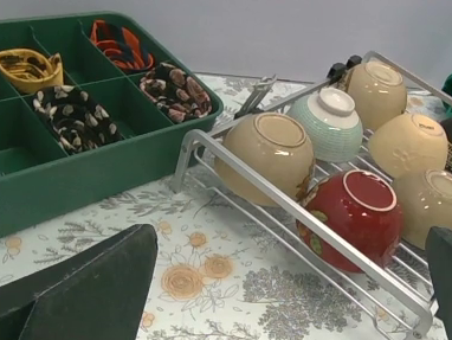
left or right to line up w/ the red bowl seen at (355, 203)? Right.
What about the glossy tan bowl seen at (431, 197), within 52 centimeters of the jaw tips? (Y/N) Y.
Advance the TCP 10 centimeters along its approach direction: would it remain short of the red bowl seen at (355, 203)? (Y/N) Y.
